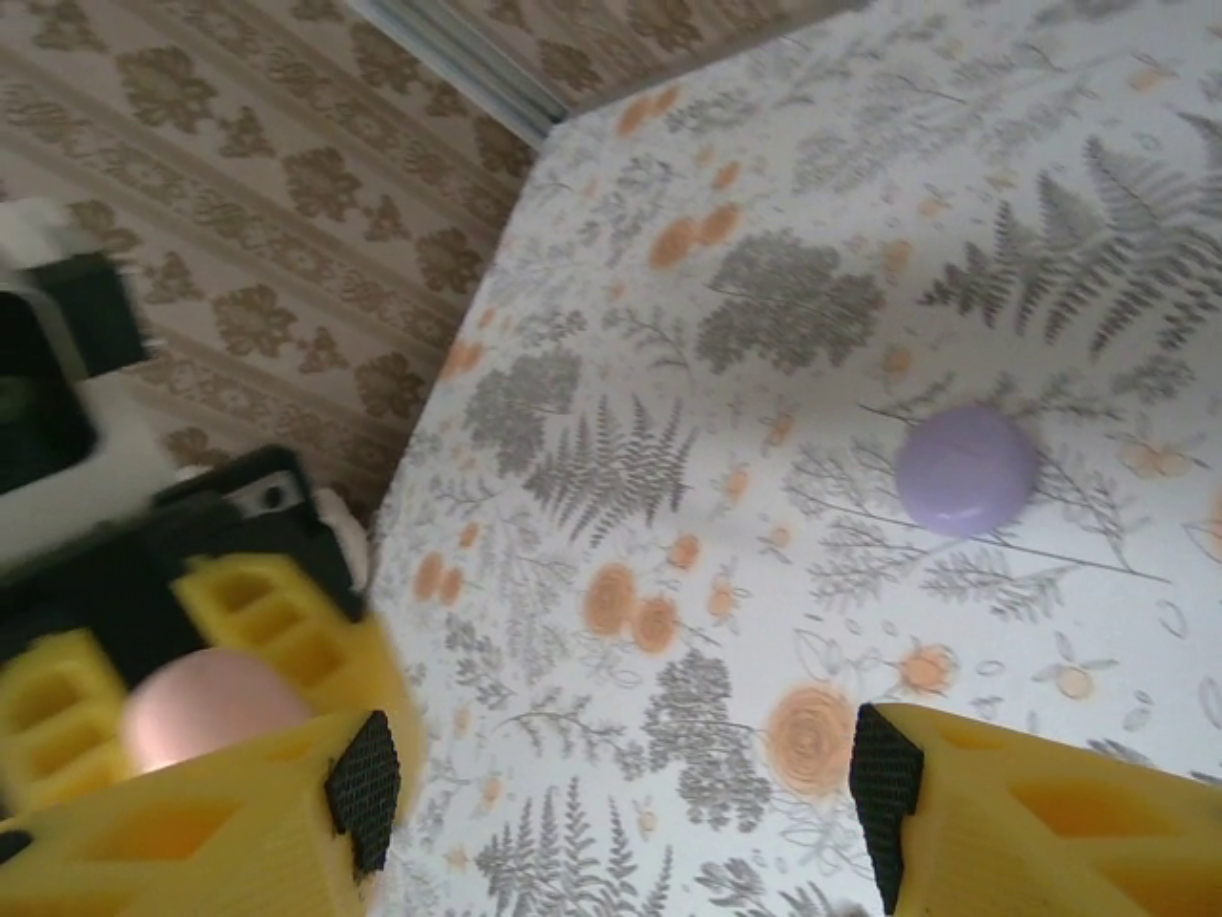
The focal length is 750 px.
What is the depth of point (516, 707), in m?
0.434
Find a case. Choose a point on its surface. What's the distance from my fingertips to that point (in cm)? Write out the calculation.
Where the fingertips would meet: pixel (626, 742), depth ≈ 9.3 cm
Case: pixel (199, 713), depth ≈ 10.2 cm
Ahead = object depth - fingertip depth = 10.2 - 9.3 = 0.9 cm
Right of the fingertips ≈ -5.9 cm
Down from the fingertips ≈ 0.0 cm
Straight-line distance = √(ahead² + right² + down²) = √(0.9² + (-5.9)² + 0.0²) = 6.0 cm
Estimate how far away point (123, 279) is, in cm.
14.3
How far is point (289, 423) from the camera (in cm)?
70.2
